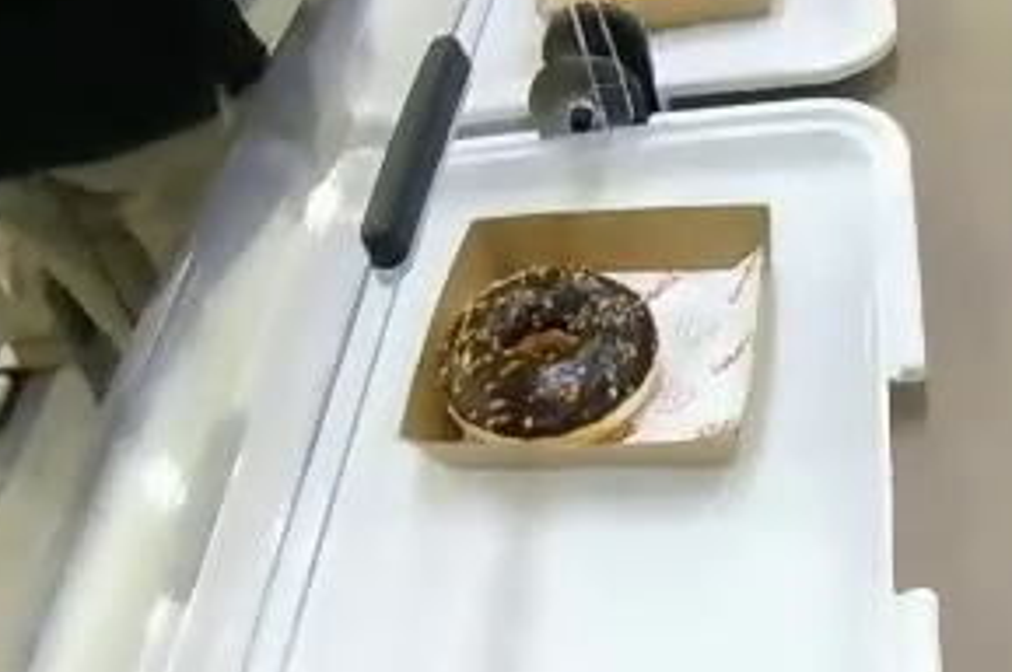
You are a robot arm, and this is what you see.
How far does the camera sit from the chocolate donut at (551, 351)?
0.524 m.
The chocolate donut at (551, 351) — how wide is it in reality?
0.088 m.
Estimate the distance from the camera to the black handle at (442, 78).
0.363 m.
